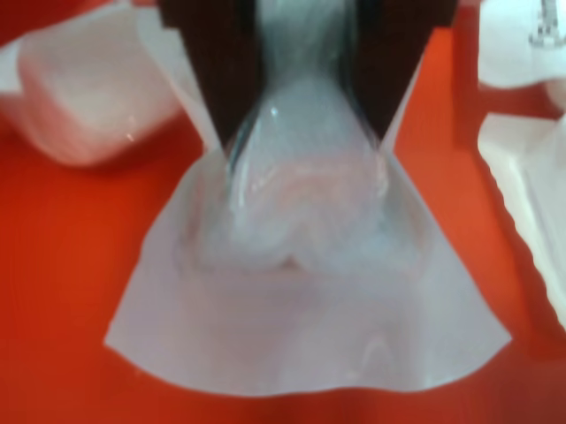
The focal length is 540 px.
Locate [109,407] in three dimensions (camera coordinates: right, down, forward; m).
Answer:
(-0.038, 0.044, 0.118)

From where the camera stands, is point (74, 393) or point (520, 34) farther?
point (520, 34)

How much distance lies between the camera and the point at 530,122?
0.521 ft

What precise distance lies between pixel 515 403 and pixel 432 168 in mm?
69

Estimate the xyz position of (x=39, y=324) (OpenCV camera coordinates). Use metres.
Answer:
(-0.058, 0.028, 0.130)

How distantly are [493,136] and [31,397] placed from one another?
0.140 meters

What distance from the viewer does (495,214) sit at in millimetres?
150

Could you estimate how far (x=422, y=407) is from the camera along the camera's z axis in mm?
116

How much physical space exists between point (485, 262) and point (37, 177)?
0.127 meters

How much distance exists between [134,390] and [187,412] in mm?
14

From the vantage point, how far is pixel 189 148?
0.542 feet

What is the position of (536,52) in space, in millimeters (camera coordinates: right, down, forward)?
(70, -43, 152)

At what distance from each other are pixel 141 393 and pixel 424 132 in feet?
0.366

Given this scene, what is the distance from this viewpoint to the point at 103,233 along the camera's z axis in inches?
5.76

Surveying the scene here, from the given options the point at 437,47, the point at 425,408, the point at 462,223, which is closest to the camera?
the point at 425,408

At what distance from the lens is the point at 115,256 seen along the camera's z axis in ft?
0.464

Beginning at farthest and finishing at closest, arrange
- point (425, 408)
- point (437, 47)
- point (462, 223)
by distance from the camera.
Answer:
point (437, 47), point (462, 223), point (425, 408)

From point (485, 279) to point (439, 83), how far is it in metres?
0.077

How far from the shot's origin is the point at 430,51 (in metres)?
0.196

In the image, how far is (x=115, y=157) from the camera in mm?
160

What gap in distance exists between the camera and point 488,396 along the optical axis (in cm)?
12.0

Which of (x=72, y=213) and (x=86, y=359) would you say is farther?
(x=72, y=213)

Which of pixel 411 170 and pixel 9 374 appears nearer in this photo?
pixel 9 374
